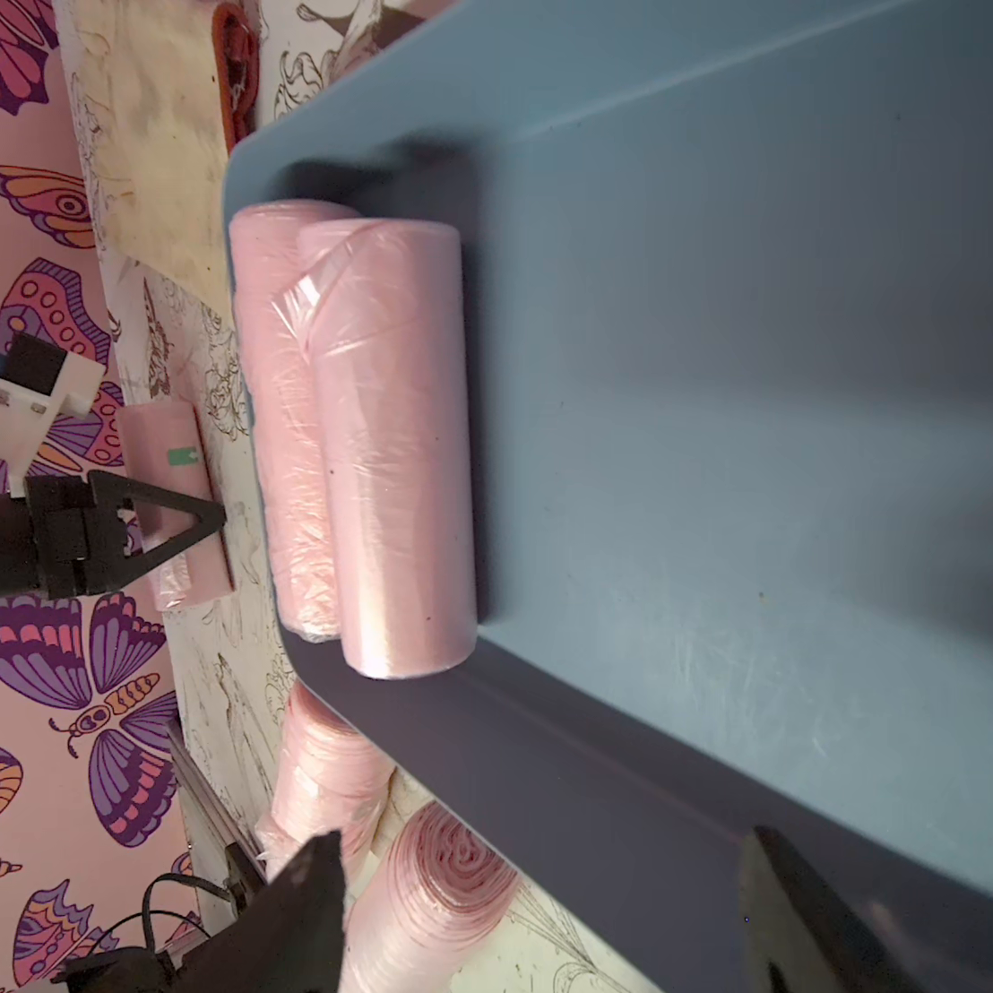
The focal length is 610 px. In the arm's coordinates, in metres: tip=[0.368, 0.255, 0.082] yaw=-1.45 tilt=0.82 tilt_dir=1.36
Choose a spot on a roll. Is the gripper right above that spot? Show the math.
Roll: at (267, 226)
Spot straight below the gripper: (760, 704)
Offset right in the image ≈ -0.149 m
Offset up in the image ≈ 0.114 m
Image right, in the arm's axes = (cos(yaw), sin(yaw)) = (cos(-1.45), sin(-1.45)) = (0.121, -0.993)
Image up, in the arm's axes = (-sin(yaw), cos(yaw)) = (0.993, 0.121)
Move = offset right * image right + offset up * image up = -0.149 * (0.121, -0.993) + 0.114 * (0.993, 0.121) = (0.095, 0.162) m
Target = tip + move = (0.368, 0.255) + (0.095, 0.162) = (0.463, 0.417) m
Distance to move = sqrt(0.095^2 + 0.162^2) = 0.188 m
Lined up (within 0.02 m)? 0.188 >= 0.02, so no
